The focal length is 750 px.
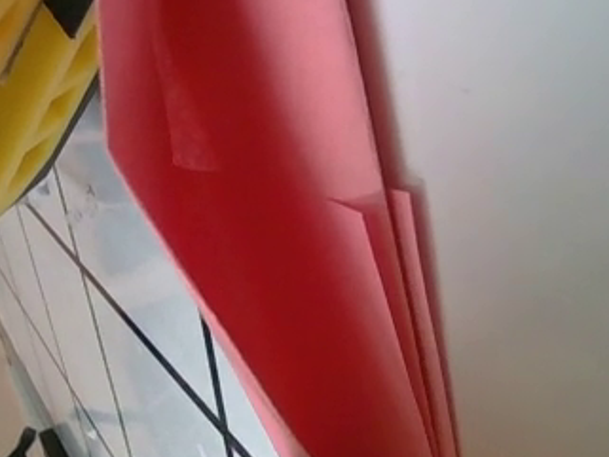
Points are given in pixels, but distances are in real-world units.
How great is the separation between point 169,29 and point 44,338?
12.69 inches

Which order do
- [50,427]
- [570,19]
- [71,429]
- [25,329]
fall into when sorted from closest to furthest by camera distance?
[570,19] → [71,429] → [25,329] → [50,427]

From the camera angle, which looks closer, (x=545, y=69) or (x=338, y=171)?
(x=545, y=69)

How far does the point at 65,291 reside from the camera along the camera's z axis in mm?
271

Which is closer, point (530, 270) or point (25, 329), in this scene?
point (530, 270)

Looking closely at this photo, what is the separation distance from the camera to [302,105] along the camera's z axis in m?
0.075

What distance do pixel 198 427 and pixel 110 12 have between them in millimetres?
110

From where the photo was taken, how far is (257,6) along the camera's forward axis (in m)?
0.074

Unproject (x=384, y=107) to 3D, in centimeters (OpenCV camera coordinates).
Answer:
(0.7, -1.1, 6.9)

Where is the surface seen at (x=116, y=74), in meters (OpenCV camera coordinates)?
(-0.020, -0.016, 0.080)

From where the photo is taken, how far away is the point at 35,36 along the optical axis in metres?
0.100

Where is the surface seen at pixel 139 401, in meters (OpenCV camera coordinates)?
(-0.048, 0.050, 0.214)

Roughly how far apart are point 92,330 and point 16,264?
0.157 meters

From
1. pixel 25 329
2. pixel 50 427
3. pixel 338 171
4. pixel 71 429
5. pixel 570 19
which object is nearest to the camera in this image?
pixel 570 19

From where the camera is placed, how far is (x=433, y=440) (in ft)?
0.258

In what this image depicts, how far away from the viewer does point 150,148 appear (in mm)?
85

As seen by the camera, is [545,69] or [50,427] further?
[50,427]

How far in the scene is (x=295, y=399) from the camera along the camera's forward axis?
90mm

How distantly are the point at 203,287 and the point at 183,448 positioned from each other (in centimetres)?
10.9

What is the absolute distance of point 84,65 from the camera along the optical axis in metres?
0.116

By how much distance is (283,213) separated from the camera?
82 mm
